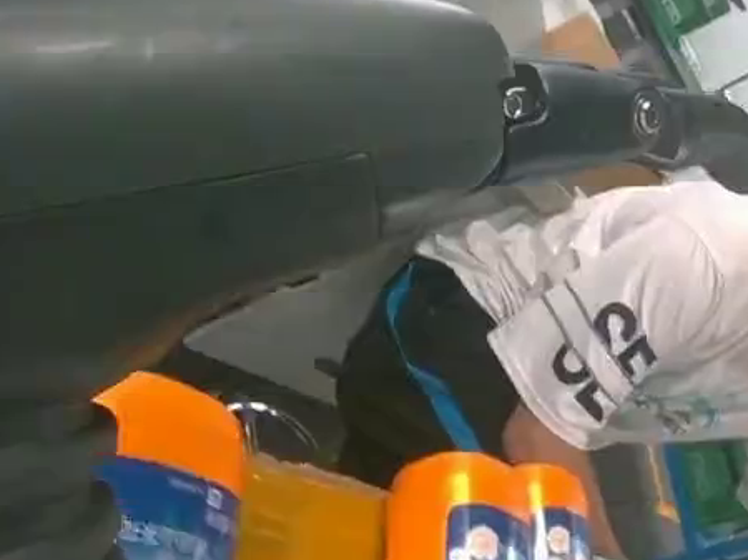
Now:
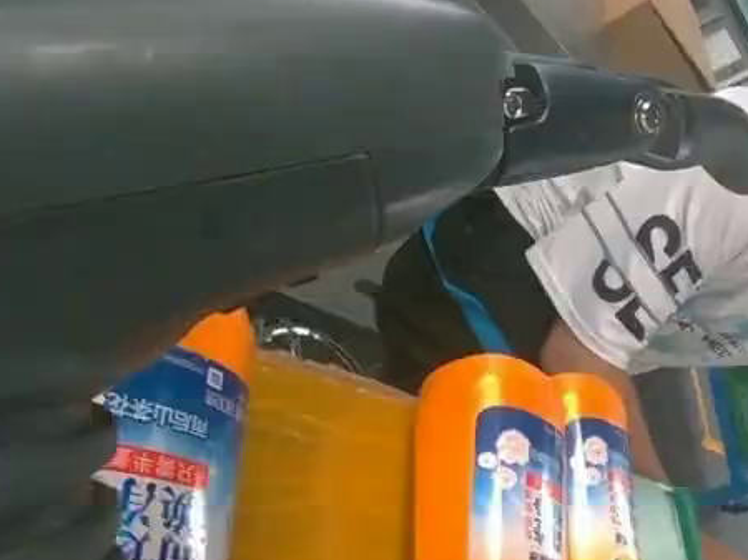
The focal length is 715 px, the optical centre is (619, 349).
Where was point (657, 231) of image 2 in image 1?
[613, 318]
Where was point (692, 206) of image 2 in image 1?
[646, 293]
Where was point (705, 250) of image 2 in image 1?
[659, 334]
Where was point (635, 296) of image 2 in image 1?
[593, 379]
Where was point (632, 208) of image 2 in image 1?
[590, 295]
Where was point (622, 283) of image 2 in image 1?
[581, 366]
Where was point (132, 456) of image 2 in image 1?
out of view
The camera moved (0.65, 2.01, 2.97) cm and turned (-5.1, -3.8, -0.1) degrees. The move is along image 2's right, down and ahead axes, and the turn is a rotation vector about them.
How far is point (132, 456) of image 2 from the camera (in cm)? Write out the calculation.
Same point in image 1: out of view, so can't triangulate
Depth by eye: about 19.9 cm
